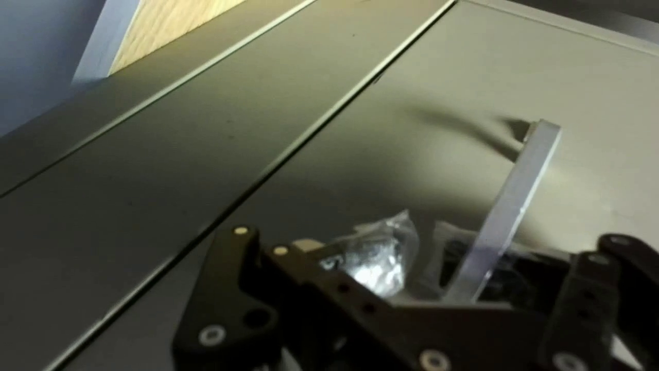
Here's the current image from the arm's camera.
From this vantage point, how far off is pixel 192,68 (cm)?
about 24.7 cm
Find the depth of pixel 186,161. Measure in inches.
about 7.8 in
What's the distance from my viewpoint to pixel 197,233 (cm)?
about 17.1 cm
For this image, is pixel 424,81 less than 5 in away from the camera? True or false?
false
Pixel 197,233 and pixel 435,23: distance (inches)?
about 9.1 in
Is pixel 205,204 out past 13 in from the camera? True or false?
false
